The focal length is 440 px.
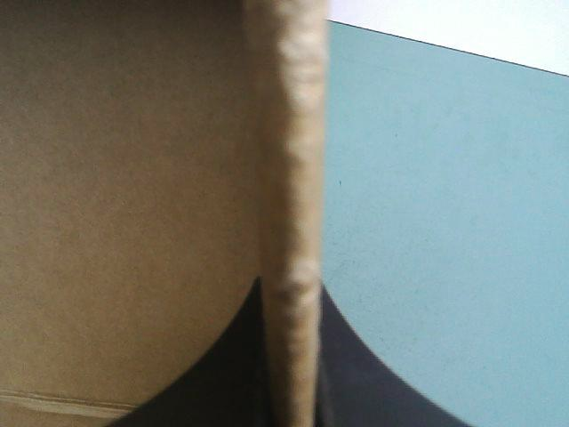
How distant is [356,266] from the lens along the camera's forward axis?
0.440 meters

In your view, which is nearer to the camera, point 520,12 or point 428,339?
point 428,339

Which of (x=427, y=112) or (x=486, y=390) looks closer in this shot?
(x=486, y=390)

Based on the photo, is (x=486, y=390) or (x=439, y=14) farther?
(x=439, y=14)

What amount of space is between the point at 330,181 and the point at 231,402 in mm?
418

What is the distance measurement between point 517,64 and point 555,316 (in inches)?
11.67

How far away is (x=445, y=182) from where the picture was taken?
47.3cm

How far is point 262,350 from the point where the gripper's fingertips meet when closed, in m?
0.040

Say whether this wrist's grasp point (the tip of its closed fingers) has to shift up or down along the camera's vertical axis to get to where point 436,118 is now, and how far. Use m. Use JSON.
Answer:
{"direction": "up", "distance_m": 0.117}

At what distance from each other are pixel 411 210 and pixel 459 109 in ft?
0.460

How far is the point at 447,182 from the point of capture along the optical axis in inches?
18.64

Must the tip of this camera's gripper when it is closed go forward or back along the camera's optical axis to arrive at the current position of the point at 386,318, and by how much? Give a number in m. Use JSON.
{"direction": "forward", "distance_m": 0.299}

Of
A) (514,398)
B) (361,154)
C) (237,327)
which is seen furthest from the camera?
(361,154)

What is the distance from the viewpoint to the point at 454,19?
531mm

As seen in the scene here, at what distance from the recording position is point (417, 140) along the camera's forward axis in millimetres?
493

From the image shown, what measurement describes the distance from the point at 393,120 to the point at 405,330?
9.05 inches

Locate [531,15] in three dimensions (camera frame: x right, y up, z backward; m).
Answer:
(0.286, 0.205, -0.512)

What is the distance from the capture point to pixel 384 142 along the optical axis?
0.493 metres

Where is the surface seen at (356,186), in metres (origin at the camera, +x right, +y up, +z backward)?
(0.079, 0.007, -0.473)

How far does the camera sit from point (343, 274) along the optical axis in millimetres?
437

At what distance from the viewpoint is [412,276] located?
436 millimetres

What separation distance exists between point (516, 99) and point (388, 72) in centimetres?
14.9

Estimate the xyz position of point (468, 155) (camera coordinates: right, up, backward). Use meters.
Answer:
(0.203, 0.041, -0.486)

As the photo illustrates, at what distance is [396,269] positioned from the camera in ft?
1.439

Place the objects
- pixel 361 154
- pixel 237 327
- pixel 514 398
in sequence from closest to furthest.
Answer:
1. pixel 237 327
2. pixel 514 398
3. pixel 361 154

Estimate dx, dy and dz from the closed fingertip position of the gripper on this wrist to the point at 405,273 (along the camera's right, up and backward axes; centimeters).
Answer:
(12.0, -4.8, -31.5)

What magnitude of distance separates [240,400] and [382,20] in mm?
559
